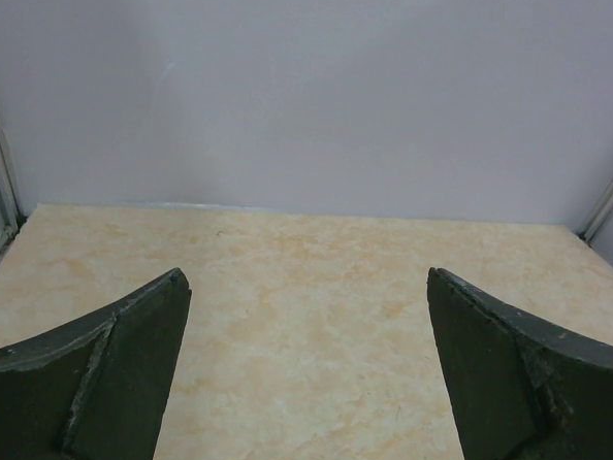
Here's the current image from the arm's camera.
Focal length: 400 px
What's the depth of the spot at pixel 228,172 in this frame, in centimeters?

Approx. 72.2 cm

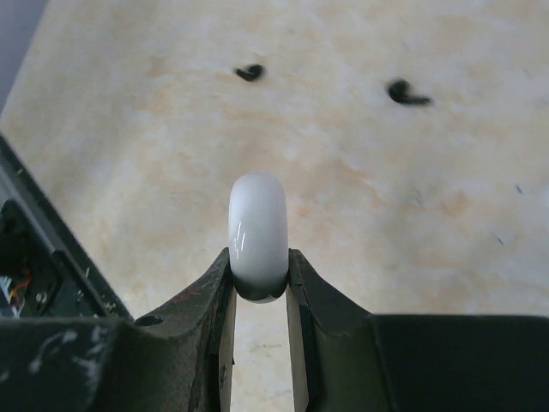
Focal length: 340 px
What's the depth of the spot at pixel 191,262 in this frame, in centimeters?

Approx. 33.5 cm

